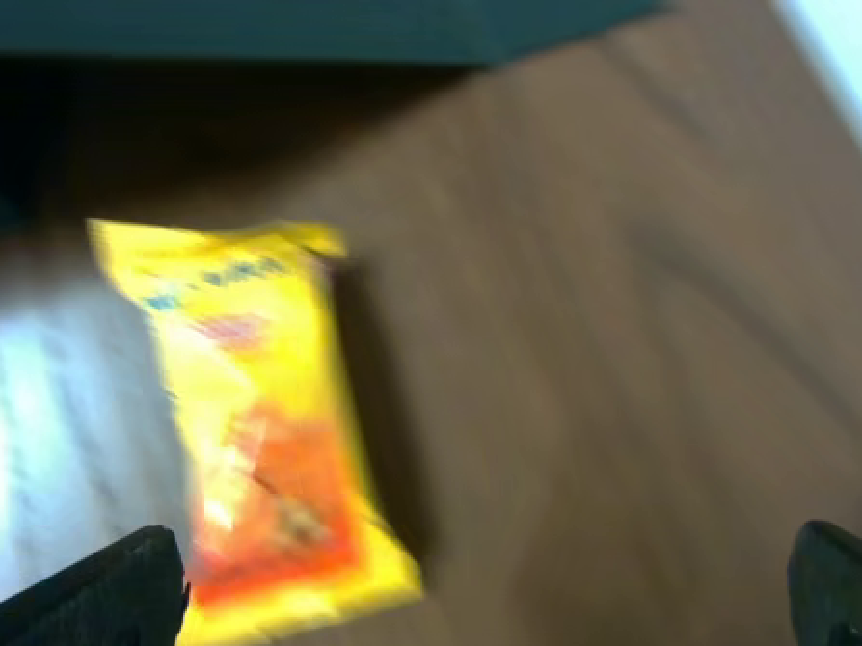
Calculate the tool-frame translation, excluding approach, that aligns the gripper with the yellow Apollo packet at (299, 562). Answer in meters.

left by 0.047, down by 0.050

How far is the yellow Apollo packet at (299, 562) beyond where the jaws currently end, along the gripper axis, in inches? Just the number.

2.1

